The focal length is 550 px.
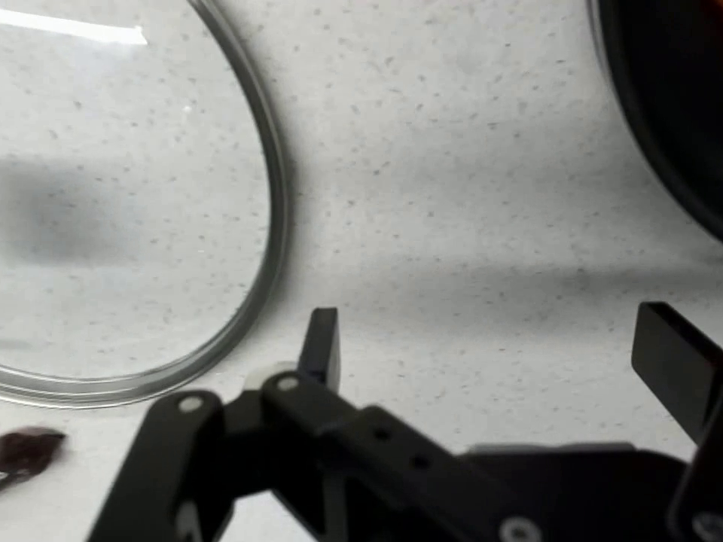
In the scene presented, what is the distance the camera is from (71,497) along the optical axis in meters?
0.391

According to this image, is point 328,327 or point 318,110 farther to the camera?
point 318,110

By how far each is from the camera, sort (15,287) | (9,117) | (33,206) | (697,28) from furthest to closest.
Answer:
(15,287) → (33,206) → (9,117) → (697,28)

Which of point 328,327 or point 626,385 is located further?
point 626,385

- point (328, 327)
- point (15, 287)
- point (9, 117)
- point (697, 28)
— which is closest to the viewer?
point (328, 327)

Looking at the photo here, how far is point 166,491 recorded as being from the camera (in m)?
0.085

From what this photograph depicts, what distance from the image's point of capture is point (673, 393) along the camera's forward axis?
0.137m

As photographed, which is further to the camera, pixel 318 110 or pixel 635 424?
pixel 635 424

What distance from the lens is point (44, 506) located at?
1.306ft

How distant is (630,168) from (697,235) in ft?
0.169

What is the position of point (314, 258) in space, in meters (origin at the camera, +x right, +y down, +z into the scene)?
(-0.024, -0.006, 0.284)

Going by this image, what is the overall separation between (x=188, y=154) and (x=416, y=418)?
0.648 feet

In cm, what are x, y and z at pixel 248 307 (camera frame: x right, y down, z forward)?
(-6.0, 1.9, 29.6)

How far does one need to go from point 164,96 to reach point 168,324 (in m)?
0.126

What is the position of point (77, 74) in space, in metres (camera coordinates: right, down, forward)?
(-0.125, -0.087, 0.248)

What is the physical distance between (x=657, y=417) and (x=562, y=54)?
218 millimetres

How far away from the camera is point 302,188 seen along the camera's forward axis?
0.266m

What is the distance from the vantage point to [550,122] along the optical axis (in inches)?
9.51

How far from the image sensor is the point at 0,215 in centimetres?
28.6

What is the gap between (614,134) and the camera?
241 mm

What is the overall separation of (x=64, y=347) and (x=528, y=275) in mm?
264

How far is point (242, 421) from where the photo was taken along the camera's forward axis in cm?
11.1

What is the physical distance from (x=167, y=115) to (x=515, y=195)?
0.166m
